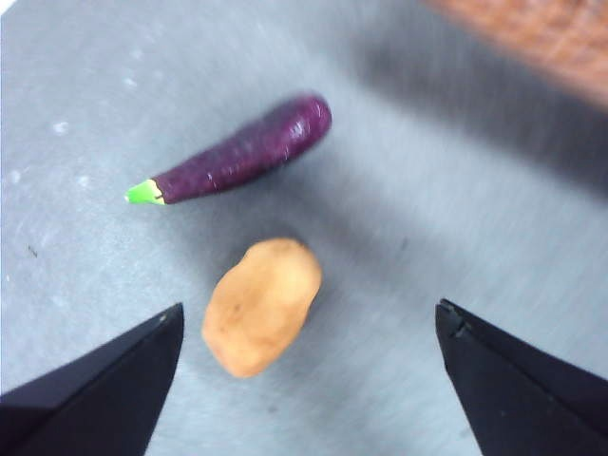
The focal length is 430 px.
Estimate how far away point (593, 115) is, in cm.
28.9
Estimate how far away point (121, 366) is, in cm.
8.0
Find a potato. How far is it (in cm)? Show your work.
Location: (258, 306)
Opposite edges: (227, 272), (296, 336)
Size in pixels = sqrt((296 - 227)^2 + (336 - 272)^2) = 94 px
Real size ≈ 6.1 cm
Depth = focal length * real size / size in pixels = 430 * 6.1 / 94 = 27.9 cm
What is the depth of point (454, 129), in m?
0.314
